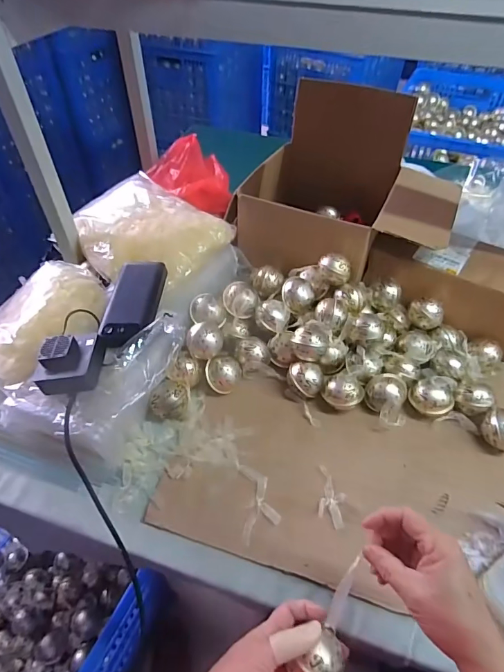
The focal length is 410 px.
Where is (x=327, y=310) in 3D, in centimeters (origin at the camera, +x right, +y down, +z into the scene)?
(11.6, -4.0, 63.4)

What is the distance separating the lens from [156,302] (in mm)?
627

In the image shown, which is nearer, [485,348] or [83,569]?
[485,348]

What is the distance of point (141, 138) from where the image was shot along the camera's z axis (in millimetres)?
947

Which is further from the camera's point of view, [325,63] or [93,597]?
[325,63]

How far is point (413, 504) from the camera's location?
0.534 meters

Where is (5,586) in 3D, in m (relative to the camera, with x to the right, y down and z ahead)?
(-0.592, 0.601, 0.981)

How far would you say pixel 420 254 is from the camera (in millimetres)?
681

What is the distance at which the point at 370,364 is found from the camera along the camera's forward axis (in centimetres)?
62.8

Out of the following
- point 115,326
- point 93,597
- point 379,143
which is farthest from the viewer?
point 93,597

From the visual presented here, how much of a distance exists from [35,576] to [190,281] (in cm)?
88.3

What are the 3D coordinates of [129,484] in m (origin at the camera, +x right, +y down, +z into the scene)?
(-0.162, 0.195, 0.537)

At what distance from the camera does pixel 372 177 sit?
0.817 metres

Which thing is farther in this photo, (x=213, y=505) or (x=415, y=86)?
(x=415, y=86)

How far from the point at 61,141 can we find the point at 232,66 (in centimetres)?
95.8

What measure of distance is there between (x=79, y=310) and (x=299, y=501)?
1.367 ft

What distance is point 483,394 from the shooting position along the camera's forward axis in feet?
1.937

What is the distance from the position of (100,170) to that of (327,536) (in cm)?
225.8

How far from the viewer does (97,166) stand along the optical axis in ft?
7.219

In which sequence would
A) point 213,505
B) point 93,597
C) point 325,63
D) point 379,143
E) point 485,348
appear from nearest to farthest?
point 213,505, point 485,348, point 379,143, point 93,597, point 325,63

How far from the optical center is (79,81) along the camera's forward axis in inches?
81.35

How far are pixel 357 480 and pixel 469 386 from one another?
0.740 feet

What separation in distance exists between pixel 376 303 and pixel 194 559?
0.471 metres
